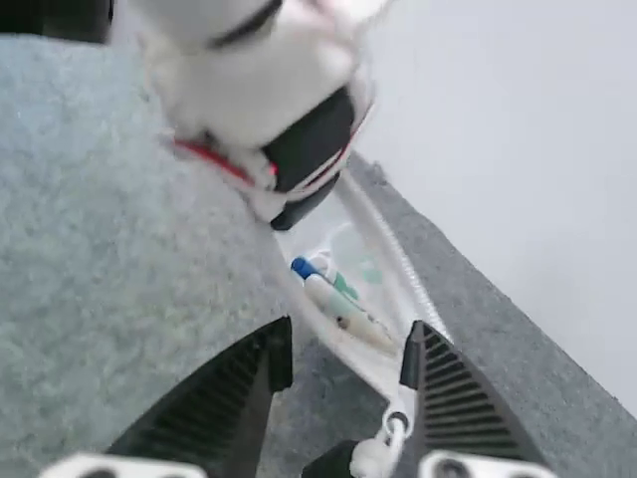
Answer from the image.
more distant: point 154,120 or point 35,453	Point 154,120.
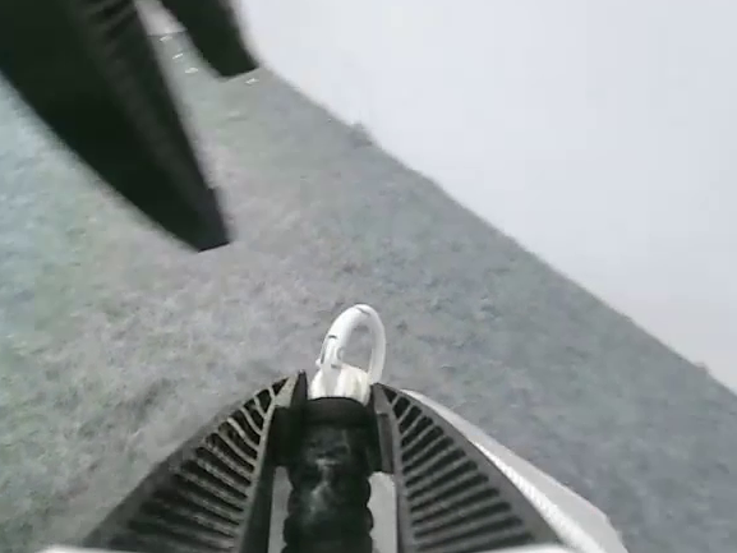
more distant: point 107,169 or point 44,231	Point 44,231.
